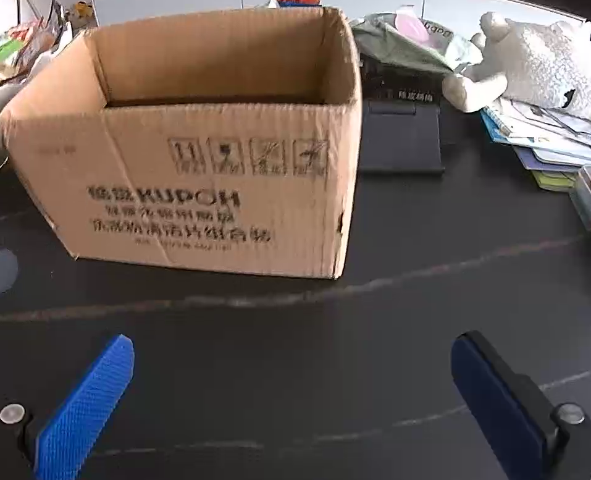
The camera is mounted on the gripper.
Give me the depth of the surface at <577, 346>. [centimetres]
Around 22.9 cm
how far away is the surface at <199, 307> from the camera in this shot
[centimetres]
Around 27.2 cm
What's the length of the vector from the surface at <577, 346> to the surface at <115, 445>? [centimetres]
Around 34.4 cm
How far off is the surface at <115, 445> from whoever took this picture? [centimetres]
Around 20.5 cm
